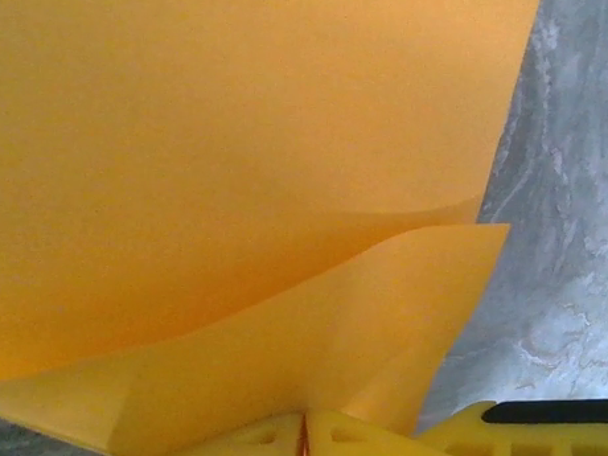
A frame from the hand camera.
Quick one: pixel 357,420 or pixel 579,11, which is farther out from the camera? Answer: pixel 579,11
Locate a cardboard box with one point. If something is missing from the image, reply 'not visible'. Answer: not visible
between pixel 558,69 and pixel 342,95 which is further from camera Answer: pixel 558,69
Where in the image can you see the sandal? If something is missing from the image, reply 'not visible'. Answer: not visible
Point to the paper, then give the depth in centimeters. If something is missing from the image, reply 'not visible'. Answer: 192,123, 5.8 cm
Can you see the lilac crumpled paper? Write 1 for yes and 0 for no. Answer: 0
